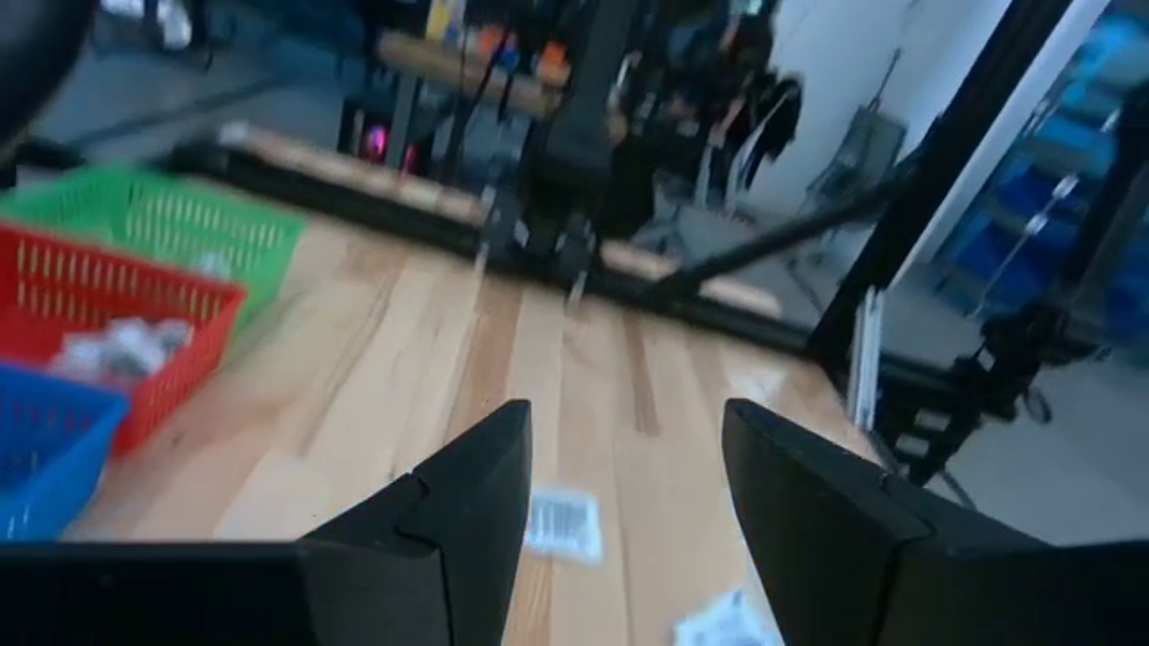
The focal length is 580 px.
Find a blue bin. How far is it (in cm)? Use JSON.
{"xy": [61, 415], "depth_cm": 26.4}
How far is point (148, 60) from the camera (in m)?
3.387
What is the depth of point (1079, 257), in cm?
63.4
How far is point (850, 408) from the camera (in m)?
0.619
